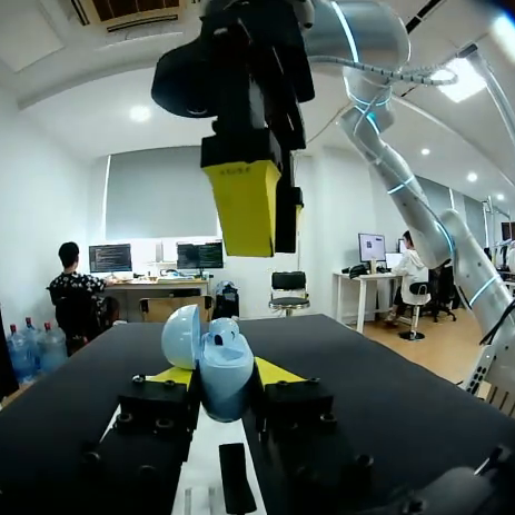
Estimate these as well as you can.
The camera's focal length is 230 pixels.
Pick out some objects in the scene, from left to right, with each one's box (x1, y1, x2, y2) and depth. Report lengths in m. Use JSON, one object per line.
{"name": "computer monitor", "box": [89, 244, 132, 273], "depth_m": 2.589}
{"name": "white desk", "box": [105, 279, 209, 321], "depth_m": 2.734}
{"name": "computer monitor", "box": [177, 240, 224, 270], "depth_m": 2.694}
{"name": "black office chair", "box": [269, 271, 310, 317], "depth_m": 2.132}
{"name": "white desk", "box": [333, 273, 402, 333], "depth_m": 2.654}
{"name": "computer monitor", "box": [359, 234, 386, 261], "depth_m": 2.483}
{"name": "computer monitor", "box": [385, 252, 404, 269], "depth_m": 2.462}
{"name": "white office chair", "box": [398, 283, 430, 341], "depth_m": 1.794}

